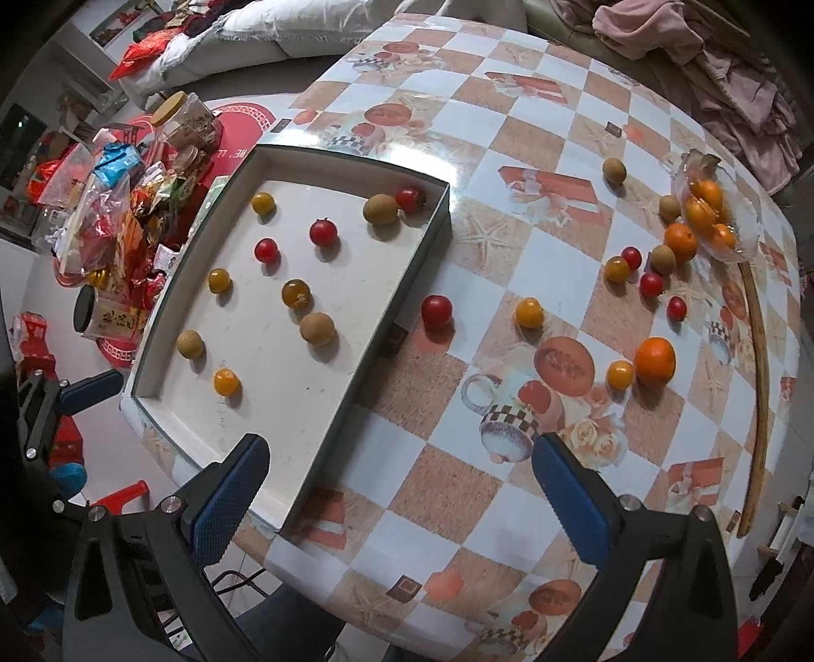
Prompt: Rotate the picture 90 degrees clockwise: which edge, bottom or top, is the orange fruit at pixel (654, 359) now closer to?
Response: bottom

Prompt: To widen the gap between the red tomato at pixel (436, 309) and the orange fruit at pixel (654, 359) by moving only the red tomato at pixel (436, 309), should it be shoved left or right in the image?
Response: left

